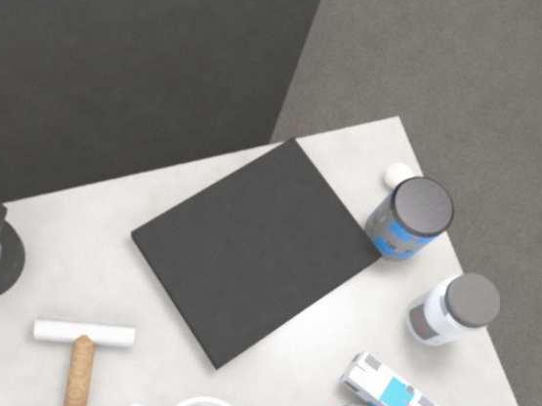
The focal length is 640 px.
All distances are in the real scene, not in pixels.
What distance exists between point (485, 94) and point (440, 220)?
134.4 cm

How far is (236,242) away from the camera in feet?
2.542

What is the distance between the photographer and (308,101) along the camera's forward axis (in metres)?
1.850

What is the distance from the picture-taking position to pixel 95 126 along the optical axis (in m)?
1.260

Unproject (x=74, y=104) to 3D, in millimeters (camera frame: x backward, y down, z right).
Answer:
(-1162, -180, -360)

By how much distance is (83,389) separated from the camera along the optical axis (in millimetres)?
692

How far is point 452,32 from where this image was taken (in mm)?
2016

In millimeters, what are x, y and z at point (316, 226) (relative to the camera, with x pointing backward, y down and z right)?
(-798, 29, 56)

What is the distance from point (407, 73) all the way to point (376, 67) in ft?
0.313

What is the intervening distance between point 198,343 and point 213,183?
193 mm

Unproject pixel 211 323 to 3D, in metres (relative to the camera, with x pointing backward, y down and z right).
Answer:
(-0.736, 0.138, -0.068)

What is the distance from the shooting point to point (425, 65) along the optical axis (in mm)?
1957

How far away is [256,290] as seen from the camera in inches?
29.86

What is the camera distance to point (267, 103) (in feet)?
4.607

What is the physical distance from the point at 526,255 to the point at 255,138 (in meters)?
0.821

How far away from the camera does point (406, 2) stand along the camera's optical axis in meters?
2.031

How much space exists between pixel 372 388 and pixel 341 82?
1298 millimetres

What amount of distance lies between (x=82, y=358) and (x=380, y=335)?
1.153ft
